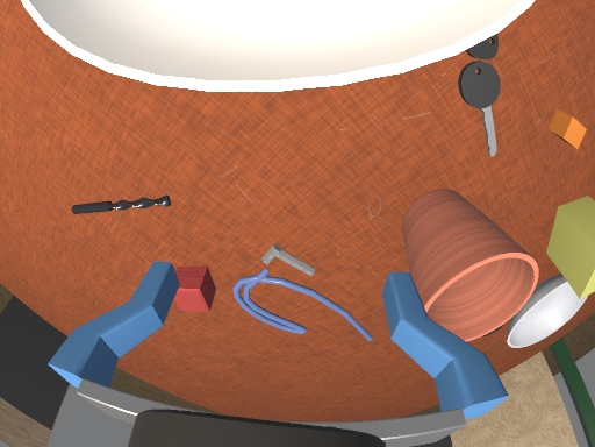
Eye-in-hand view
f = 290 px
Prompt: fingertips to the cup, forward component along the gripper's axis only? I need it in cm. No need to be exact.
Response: 1

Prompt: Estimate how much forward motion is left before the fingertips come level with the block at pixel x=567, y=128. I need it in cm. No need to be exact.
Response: 6

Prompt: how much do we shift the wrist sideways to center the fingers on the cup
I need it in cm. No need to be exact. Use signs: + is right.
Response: 8

